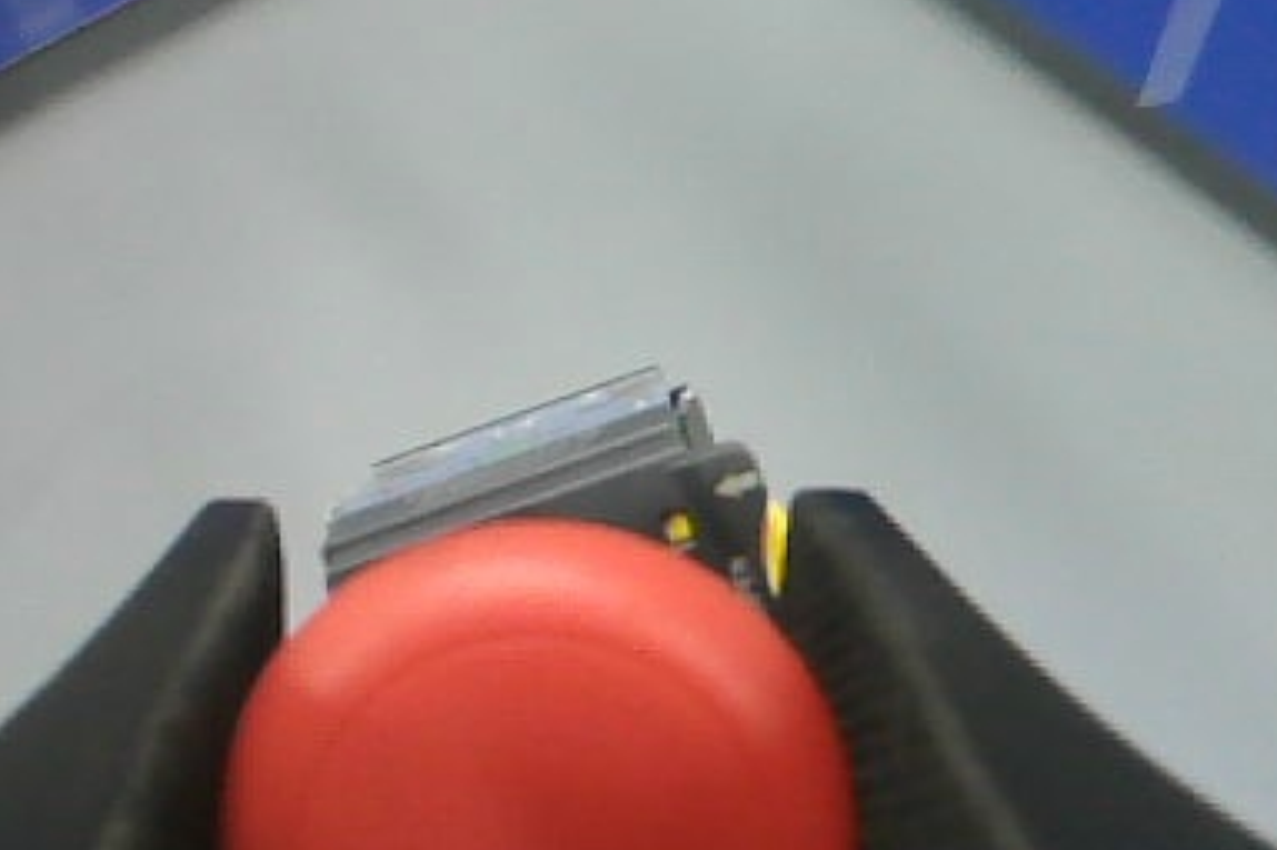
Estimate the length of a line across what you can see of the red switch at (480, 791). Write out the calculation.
Real size ≈ 3.4 cm
Edge pixels: (228, 791), (851, 791)
Apparent size = 851 − 228 = 623 px
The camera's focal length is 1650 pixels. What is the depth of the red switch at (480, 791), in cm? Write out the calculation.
Depth = focal length × real size ÷ apparent size = 1650 × 3.4 ÷ 623 = 9.0 cm
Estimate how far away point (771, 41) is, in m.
1.497
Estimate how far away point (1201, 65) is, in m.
1.482
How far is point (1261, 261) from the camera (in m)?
1.448
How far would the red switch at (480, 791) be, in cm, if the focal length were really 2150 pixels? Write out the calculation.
Depth = focal length × real size ÷ apparent size = 2150 × 3.4 ÷ 623 = 11.7 cm
